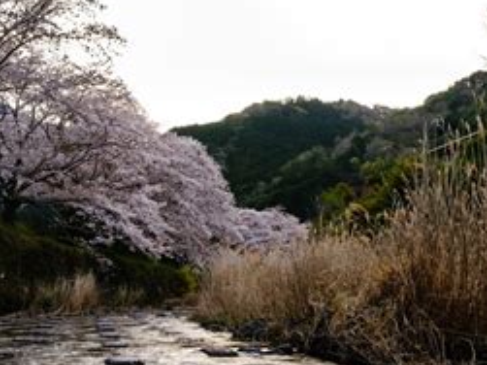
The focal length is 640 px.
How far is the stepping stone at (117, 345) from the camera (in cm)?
594.5
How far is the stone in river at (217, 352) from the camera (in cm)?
530.1
